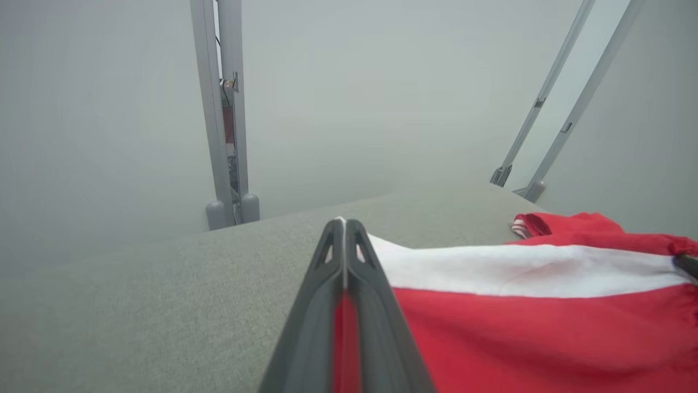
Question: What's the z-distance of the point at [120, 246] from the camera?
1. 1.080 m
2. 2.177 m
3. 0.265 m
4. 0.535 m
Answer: 4

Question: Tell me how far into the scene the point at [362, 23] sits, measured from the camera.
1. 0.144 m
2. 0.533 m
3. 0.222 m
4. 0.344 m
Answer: 2

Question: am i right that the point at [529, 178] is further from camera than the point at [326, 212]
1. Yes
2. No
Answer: 1

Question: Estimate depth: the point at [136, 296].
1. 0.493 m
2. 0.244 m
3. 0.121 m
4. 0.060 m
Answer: 2

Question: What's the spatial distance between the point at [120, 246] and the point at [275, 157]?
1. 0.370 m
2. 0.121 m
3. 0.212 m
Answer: 1

